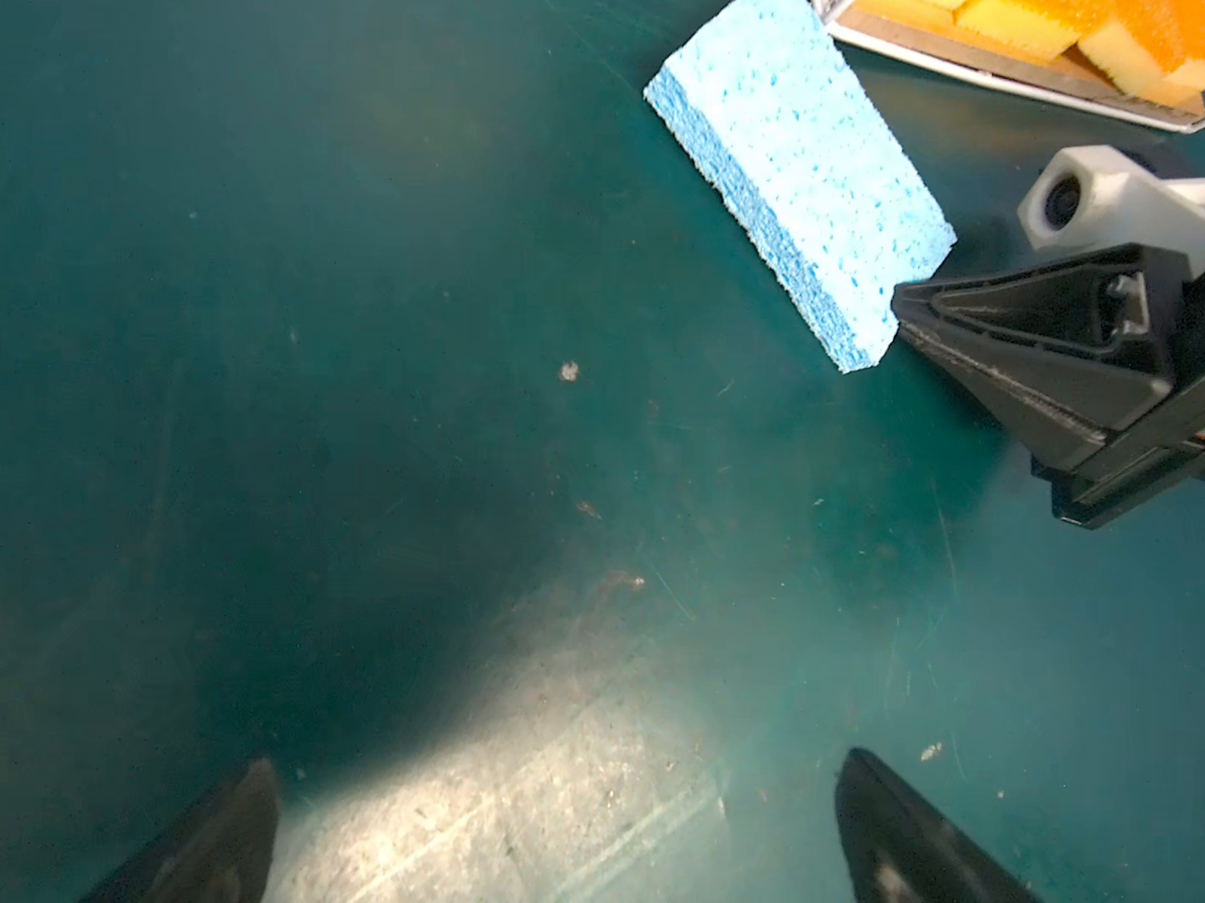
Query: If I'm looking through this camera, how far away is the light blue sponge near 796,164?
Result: 0.19 metres.
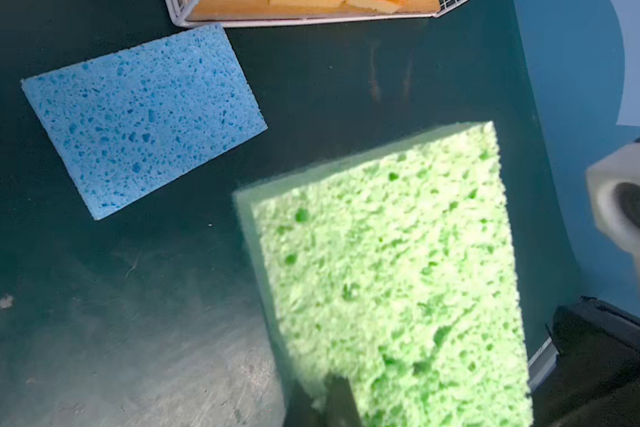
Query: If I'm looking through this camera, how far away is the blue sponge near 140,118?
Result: 0.22 metres.
